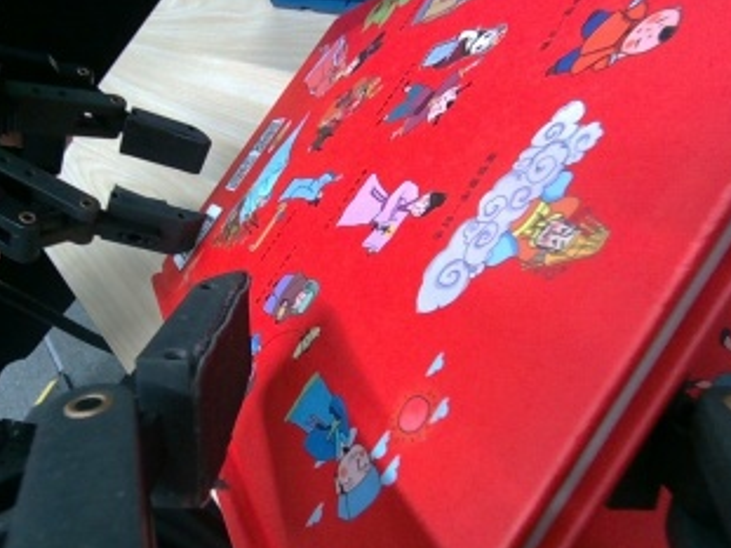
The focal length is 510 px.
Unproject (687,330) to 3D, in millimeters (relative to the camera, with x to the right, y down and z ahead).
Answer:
(36, 6, 59)

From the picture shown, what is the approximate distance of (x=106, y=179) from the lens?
369 mm

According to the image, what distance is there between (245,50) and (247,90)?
0.044m

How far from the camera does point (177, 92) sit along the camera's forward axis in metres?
0.368

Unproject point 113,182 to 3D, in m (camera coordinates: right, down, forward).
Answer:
(-0.183, -0.067, 0.360)

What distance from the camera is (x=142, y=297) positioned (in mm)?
281

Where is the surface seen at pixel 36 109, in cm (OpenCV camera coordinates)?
(-14.5, -7.3, 21.6)

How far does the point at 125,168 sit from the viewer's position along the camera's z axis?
360 millimetres

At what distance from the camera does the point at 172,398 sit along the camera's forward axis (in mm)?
73

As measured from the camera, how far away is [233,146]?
0.298 m

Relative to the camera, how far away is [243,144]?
293mm

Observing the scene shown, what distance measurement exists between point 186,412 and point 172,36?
1.414 ft

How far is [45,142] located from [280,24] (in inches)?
6.79

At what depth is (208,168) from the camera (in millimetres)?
302

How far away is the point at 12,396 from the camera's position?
145.0 centimetres
